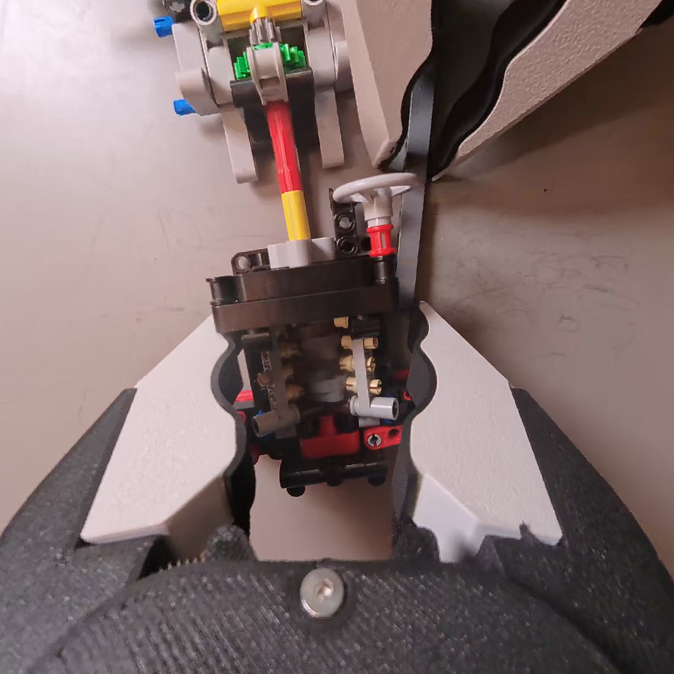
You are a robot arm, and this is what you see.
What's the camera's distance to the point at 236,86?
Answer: about 113 mm
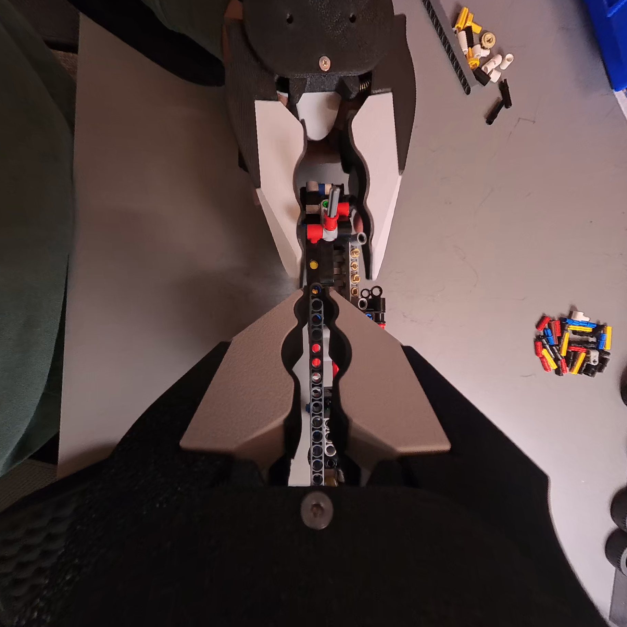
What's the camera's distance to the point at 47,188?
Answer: about 216 mm
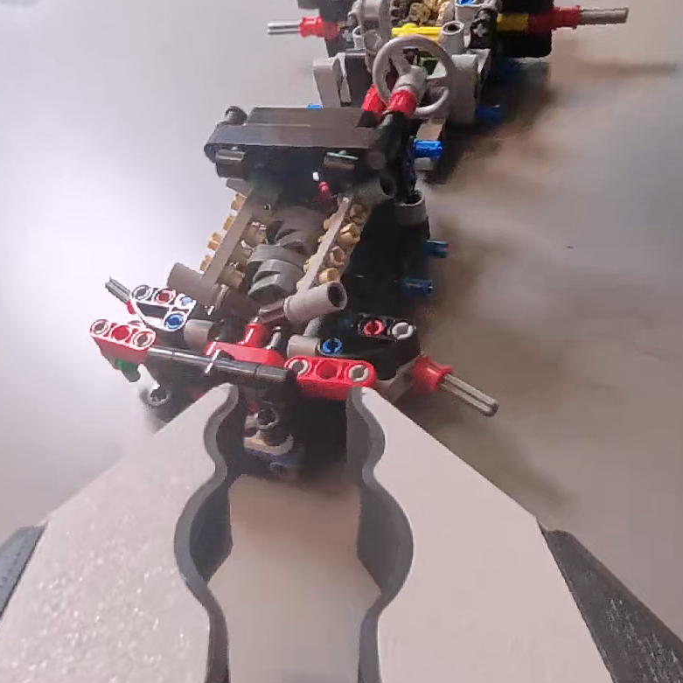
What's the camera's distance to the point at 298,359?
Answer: about 179 mm
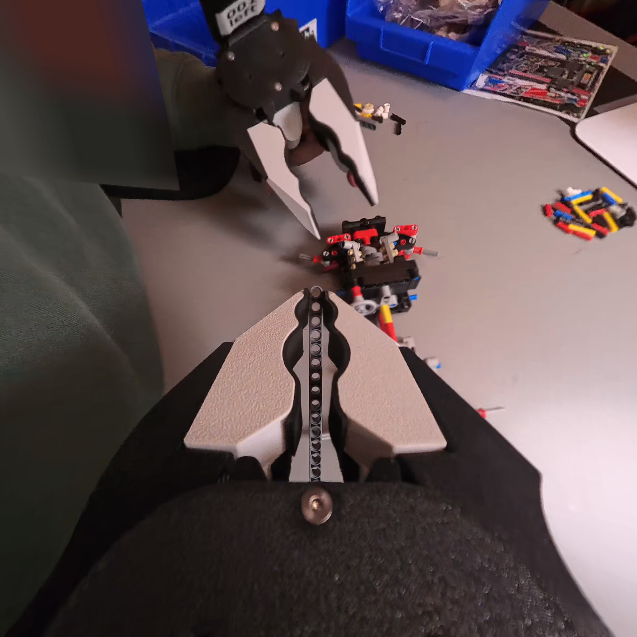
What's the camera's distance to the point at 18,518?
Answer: about 127 mm
